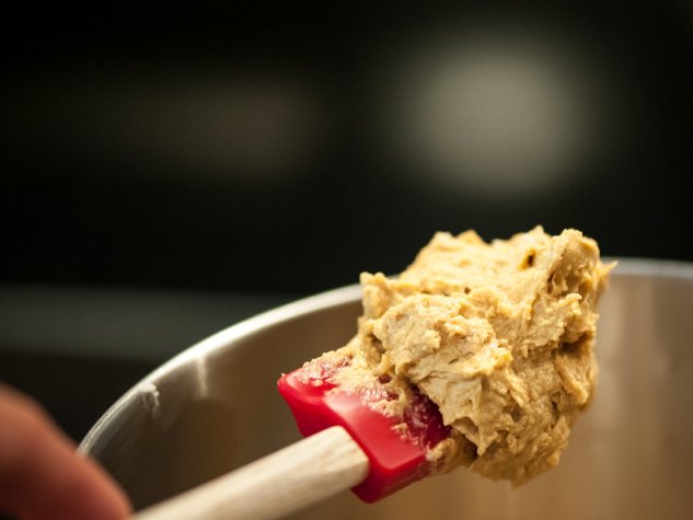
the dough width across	86 millimeters
